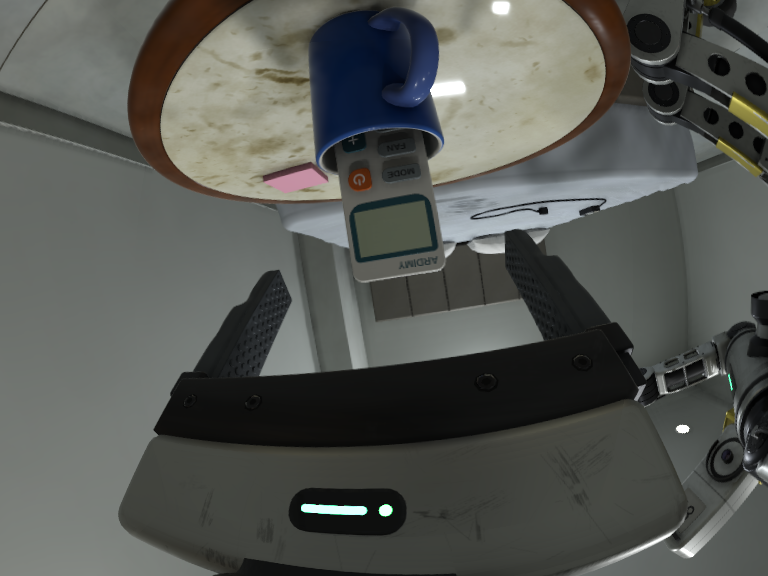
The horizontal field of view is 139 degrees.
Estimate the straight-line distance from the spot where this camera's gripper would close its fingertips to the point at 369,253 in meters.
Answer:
0.035

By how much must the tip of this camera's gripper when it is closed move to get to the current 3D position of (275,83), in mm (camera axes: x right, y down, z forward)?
(-92, -156, 58)

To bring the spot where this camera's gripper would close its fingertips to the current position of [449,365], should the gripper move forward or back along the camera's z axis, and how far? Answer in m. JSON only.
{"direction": "back", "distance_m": 0.089}

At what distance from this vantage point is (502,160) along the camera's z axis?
50.1 cm

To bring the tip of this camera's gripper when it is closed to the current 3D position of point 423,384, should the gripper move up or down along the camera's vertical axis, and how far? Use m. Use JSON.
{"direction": "down", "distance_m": 0.029}

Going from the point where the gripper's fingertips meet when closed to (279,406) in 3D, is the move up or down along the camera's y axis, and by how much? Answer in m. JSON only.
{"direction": "down", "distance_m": 0.036}

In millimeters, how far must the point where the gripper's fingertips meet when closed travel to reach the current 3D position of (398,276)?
32

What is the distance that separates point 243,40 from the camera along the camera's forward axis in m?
0.150

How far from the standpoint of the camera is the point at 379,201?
0.182 m

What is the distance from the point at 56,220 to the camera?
553 mm

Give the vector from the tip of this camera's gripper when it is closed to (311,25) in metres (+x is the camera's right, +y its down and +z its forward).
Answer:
(-0.051, -0.161, 0.001)

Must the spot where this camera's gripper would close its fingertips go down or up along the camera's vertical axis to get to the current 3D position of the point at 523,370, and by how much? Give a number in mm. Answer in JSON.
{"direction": "down", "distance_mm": 26}

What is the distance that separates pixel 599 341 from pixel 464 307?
9.036ft

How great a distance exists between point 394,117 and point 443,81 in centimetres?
15.3

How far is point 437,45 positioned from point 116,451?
1.180 m

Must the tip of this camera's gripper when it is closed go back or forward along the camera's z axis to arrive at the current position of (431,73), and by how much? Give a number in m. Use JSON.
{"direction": "back", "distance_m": 0.029}

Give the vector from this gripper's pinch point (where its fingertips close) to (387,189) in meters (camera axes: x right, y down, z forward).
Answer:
(-0.001, -0.048, 0.029)

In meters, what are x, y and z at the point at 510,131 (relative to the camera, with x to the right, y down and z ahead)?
(0.173, -0.214, 0.374)

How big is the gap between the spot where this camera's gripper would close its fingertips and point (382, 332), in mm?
2836

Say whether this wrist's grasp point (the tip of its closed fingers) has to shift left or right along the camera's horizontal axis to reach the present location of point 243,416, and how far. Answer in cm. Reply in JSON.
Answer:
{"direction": "left", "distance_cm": 3.4}
